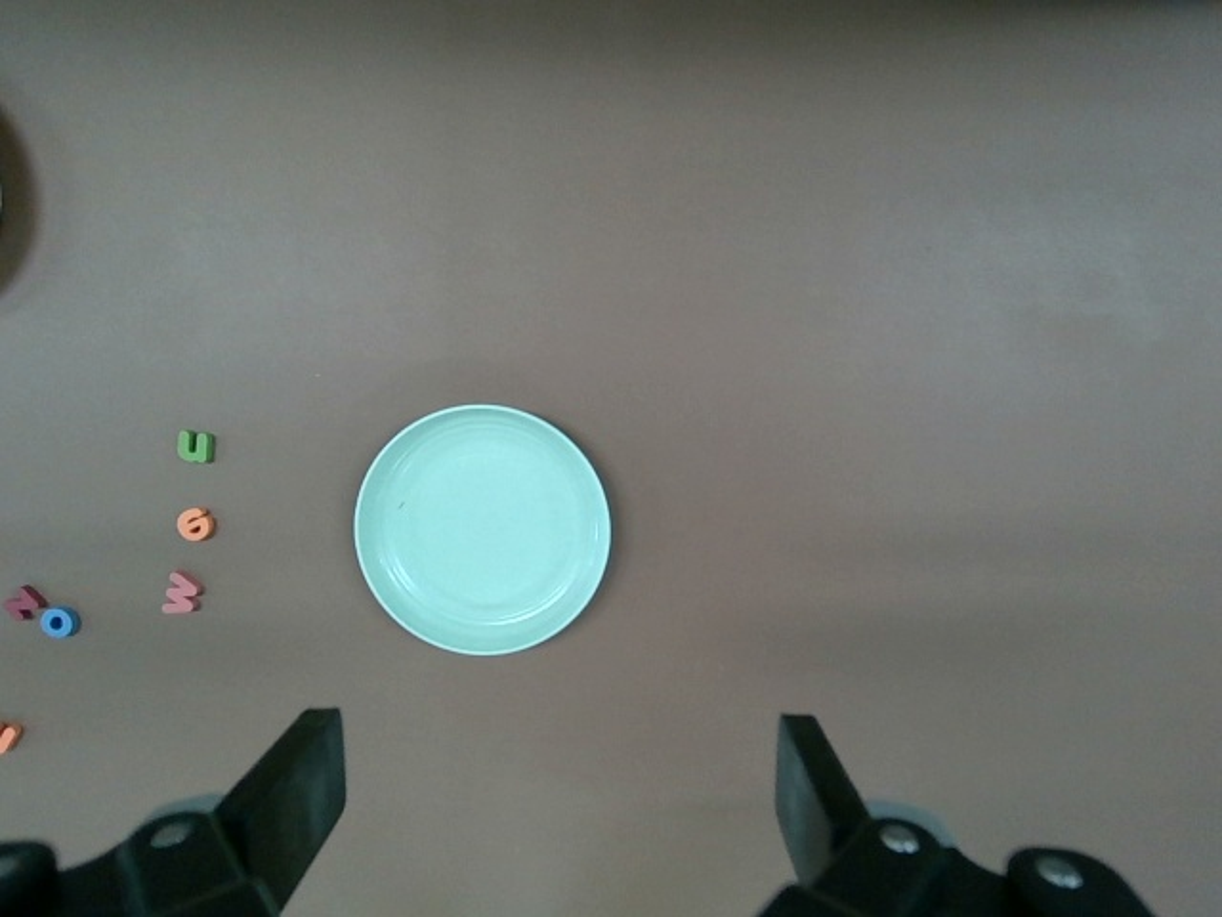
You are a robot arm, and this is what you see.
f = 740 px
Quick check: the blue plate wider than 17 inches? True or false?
False
